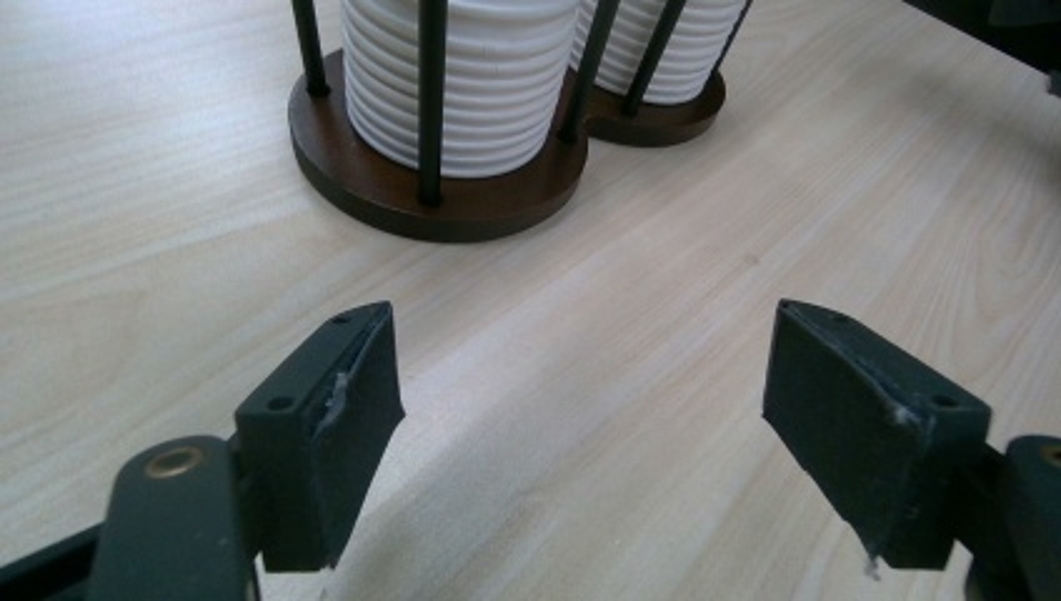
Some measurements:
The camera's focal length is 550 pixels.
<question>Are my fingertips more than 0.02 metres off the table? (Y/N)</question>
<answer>Y</answer>
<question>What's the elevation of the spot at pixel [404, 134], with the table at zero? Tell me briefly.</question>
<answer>Measured up from the table, the spot at pixel [404, 134] is at 0.023 metres.</answer>
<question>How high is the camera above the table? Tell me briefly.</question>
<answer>The lens's height over the table is 0.131 metres.</answer>
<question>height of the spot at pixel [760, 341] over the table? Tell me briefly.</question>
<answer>Relative to the table, the height of the spot at pixel [760, 341] is 0.000 metres.</answer>
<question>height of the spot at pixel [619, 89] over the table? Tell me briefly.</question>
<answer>Relative to the table, the height of the spot at pixel [619, 89] is 0.015 metres.</answer>
